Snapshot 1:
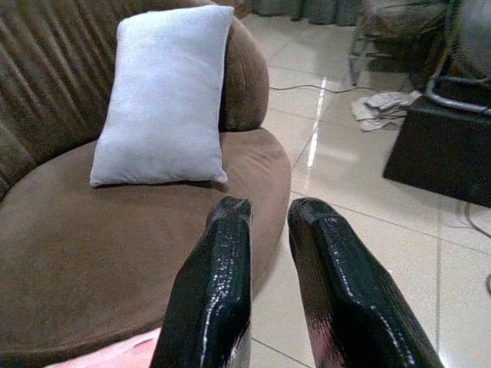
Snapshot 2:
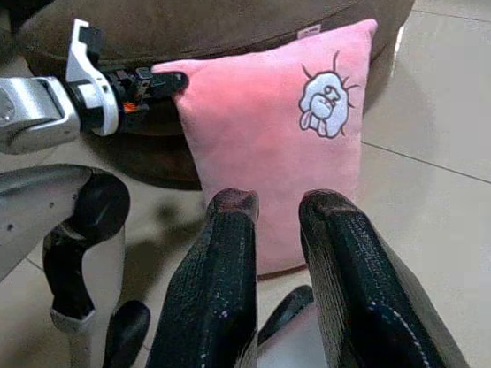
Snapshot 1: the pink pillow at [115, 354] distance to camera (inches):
18
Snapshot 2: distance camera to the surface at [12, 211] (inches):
13
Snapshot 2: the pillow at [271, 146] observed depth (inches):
18
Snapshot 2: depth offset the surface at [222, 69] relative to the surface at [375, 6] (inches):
-5
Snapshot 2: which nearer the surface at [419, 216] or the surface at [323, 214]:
surface at [323, 214]
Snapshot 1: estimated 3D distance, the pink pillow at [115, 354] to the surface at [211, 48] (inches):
23
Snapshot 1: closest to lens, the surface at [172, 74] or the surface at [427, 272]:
surface at [172, 74]
